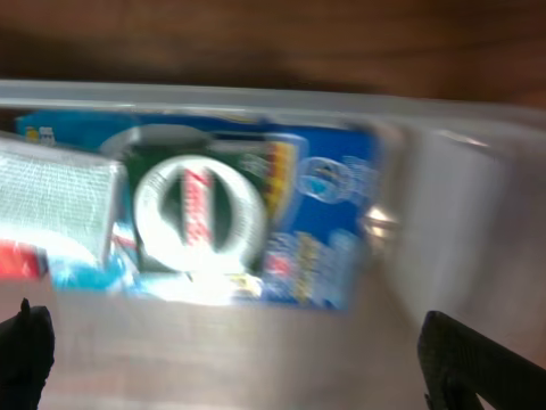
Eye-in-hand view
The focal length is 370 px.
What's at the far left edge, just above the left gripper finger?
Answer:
It's a blurry pale packet or label with fine print, with a red patch at its lower end.
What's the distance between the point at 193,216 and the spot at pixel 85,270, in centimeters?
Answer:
8.5 cm
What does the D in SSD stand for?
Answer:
Drive
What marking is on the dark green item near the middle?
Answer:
It has a thick white ring with a red and white strip running down its centre.
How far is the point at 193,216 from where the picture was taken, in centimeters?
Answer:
16.1 cm
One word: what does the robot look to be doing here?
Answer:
Grasping
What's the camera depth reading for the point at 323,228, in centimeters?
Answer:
19.3 cm
